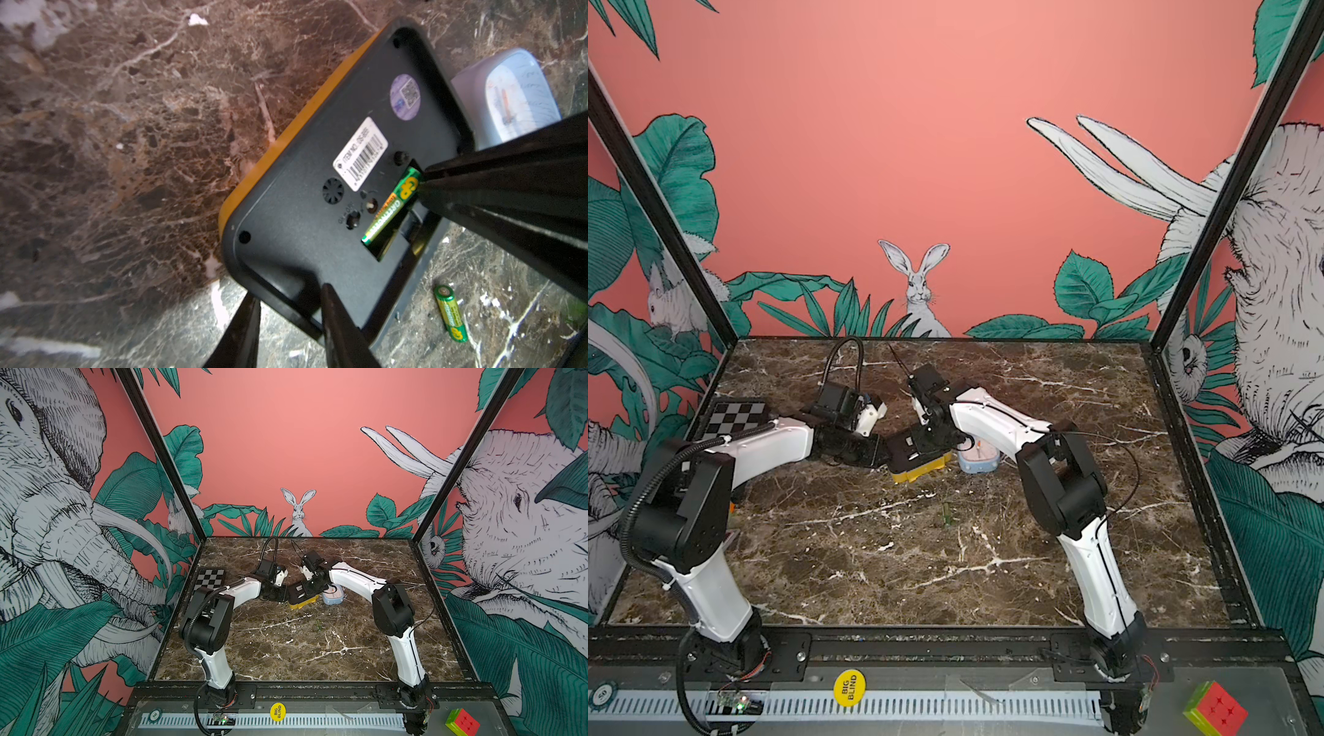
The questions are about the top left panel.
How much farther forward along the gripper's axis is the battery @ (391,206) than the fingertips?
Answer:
2.8 centimetres
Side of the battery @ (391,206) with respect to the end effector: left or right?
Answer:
right
